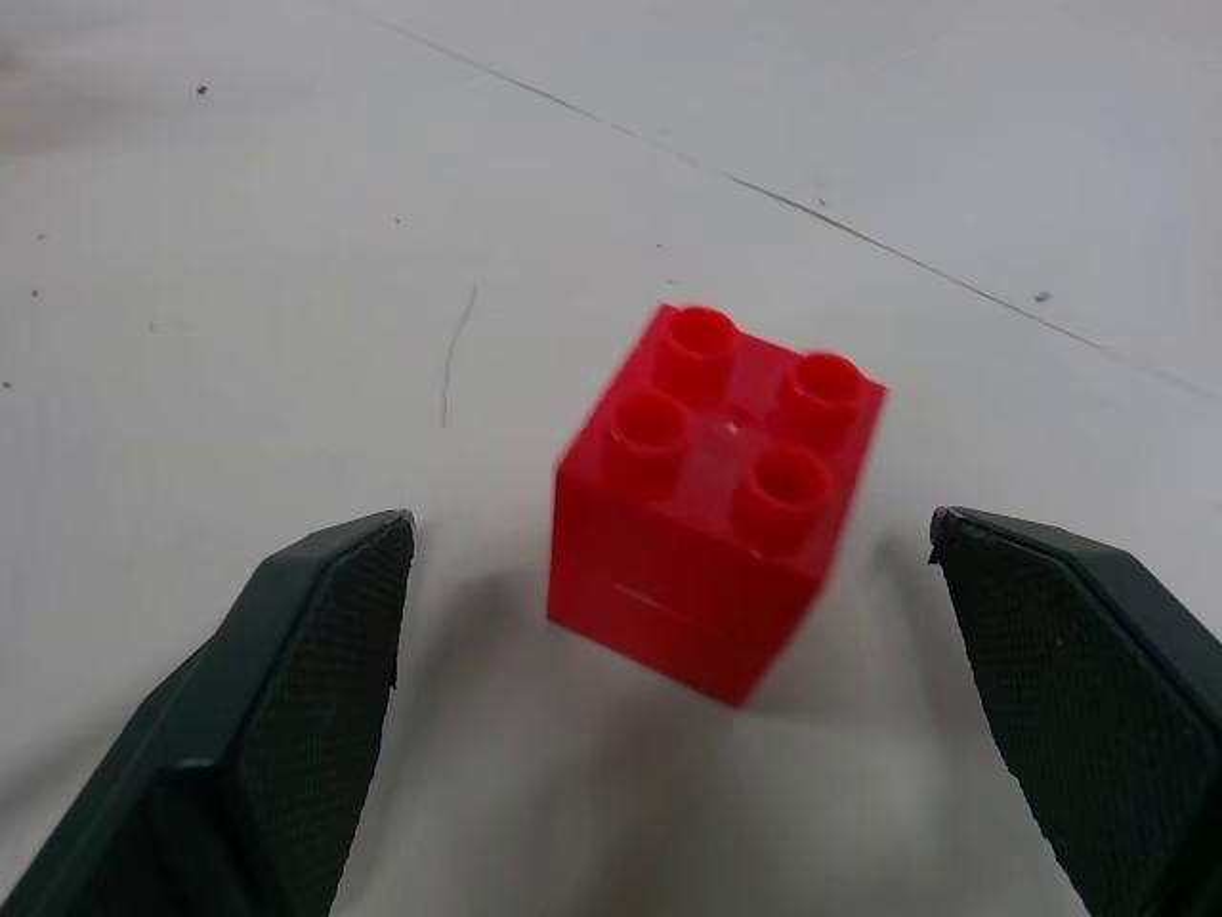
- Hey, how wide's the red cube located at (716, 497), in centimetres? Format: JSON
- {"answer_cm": 3.0}
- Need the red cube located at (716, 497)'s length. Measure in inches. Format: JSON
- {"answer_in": 1.8}
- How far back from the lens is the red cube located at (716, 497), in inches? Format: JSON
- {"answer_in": 3.1}
